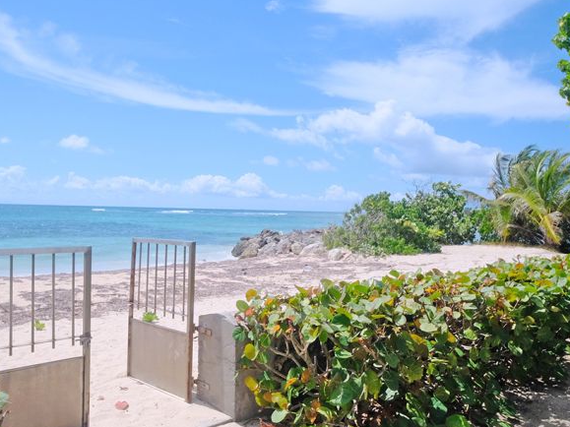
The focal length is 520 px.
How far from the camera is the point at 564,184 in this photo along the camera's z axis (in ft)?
69.9

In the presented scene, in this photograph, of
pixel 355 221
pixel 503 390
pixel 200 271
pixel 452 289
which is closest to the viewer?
pixel 452 289

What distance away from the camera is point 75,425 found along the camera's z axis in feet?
12.7

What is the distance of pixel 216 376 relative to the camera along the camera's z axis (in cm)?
452

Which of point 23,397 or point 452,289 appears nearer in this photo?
point 23,397

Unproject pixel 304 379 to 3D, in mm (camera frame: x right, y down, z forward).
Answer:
(113, 1155, 3672)

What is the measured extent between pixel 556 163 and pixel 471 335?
787 inches

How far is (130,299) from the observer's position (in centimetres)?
504

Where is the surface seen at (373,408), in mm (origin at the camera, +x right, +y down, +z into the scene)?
(622, 1428, 3905)

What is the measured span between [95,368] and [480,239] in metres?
21.3

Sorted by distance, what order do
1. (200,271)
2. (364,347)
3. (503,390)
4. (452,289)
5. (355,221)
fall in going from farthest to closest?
(355,221) > (200,271) > (503,390) > (452,289) > (364,347)

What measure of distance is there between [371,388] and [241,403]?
4.59 ft

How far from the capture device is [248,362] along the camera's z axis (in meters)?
3.99

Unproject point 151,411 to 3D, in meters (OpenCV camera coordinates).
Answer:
(-1.20, 1.74, 4.50)

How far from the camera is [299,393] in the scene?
12.7ft

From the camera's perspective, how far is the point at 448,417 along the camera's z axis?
150 inches

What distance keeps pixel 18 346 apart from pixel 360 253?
612 inches

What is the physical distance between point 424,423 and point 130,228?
167 feet

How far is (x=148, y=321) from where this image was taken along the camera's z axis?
510 centimetres

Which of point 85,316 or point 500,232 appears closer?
point 85,316

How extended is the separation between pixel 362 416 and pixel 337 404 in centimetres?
50

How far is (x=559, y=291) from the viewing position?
5054 millimetres

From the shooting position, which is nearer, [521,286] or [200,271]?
[521,286]
